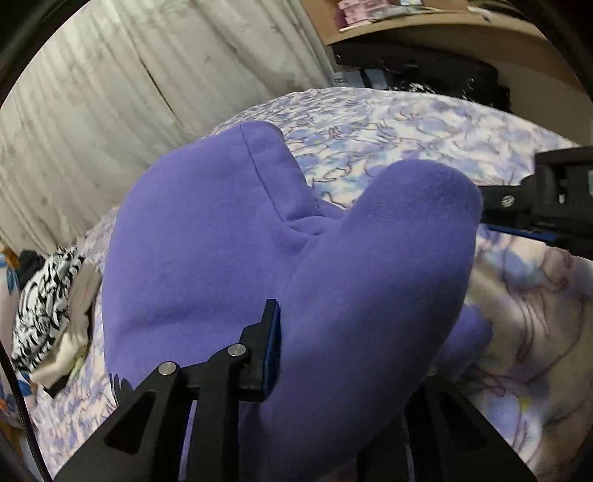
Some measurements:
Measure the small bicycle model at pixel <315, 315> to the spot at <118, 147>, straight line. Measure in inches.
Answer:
I don't see a small bicycle model.
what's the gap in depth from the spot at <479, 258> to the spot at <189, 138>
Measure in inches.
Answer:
35 inches
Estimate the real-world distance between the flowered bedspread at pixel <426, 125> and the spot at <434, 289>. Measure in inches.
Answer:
15 inches
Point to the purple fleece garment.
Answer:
<222, 230>
